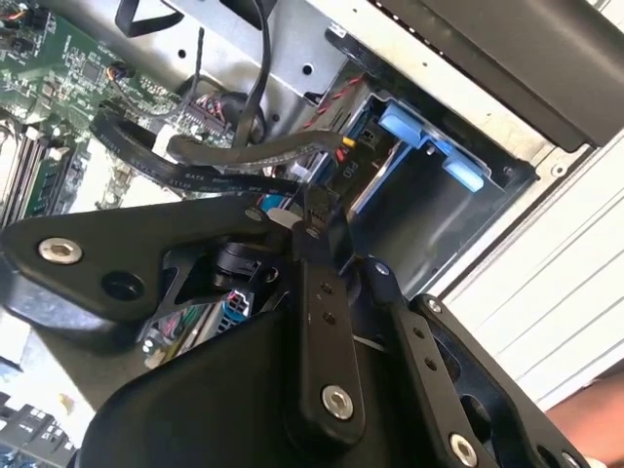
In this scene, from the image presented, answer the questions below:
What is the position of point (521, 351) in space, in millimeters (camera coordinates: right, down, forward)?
(210, 118, 382)

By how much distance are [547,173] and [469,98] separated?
41mm

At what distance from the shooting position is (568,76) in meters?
0.121

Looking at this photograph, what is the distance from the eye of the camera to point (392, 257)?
225 millimetres

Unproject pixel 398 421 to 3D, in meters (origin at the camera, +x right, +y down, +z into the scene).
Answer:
(0.017, 0.036, 0.073)

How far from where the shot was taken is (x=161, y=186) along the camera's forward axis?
31.0 centimetres

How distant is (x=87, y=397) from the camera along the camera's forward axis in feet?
0.203

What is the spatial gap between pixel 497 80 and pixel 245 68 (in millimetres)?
204

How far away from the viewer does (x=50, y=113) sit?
0.296 m

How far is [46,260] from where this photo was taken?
67 mm

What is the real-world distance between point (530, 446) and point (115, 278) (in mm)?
88

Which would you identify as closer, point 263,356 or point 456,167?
point 263,356

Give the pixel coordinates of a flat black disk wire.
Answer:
(194, 175)

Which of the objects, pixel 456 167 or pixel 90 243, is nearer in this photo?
pixel 90 243

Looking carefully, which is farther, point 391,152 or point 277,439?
point 391,152

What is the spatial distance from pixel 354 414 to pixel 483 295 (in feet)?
1.094

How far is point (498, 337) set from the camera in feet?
1.236

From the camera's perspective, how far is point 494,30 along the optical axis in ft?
0.386
